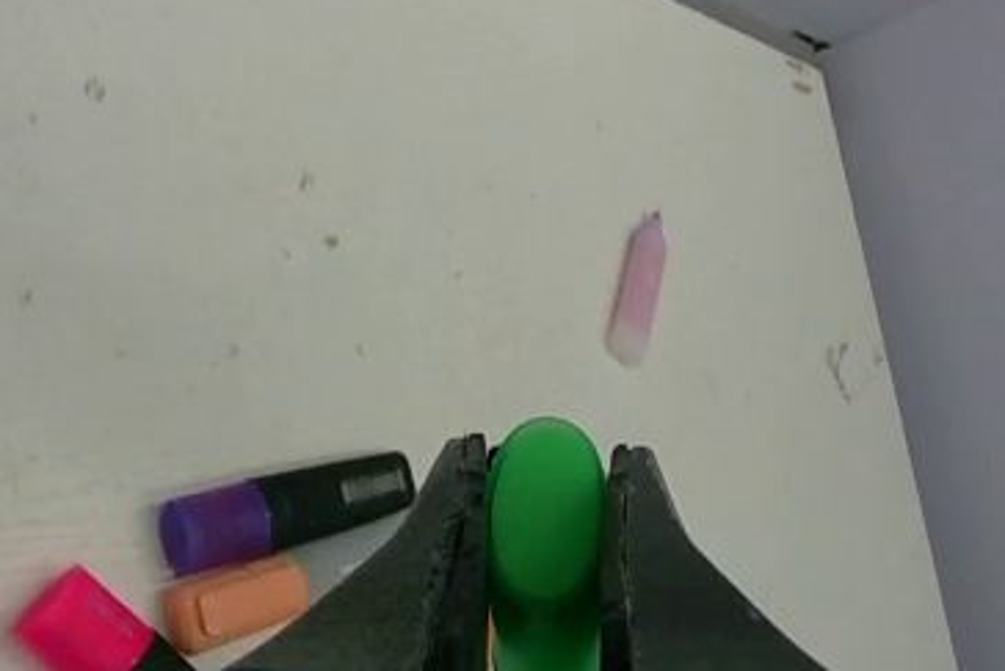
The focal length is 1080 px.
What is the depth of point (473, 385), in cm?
49.3
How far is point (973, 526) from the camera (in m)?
0.855
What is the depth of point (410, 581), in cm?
9.6
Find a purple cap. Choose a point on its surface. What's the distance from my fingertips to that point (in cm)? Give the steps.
Where the fingertips would meet: at (575, 459), depth: about 14.8 cm
Purple cap: at (219, 526), depth: about 35.8 cm
Forward = object depth - fingertip depth = 35.8 - 14.8 = 21.0 cm
Right of the fingertips: about -13.1 cm
Down from the fingertips: about 5.7 cm
Total distance = sqrt(forward^2 + right^2 + down^2) = sqrt(21.0^2 + (-13.1)^2 + 5.7^2) = 25.4 cm
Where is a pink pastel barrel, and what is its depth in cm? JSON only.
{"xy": [639, 294], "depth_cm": 60.3}
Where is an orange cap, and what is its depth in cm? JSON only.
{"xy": [236, 600], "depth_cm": 35.4}
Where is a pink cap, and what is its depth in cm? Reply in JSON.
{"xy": [81, 625], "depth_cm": 31.5}
